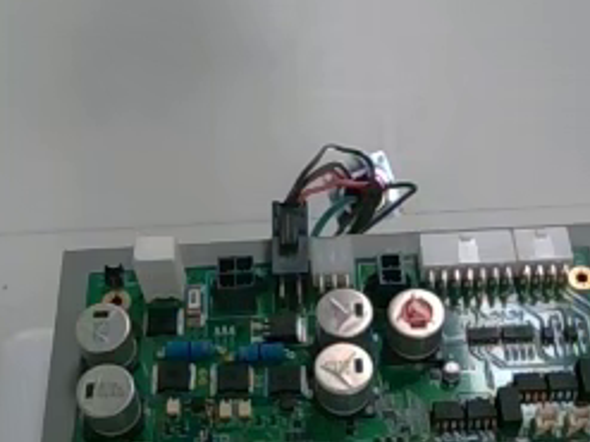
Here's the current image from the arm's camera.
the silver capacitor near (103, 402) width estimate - 18mm
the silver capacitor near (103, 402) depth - 279mm
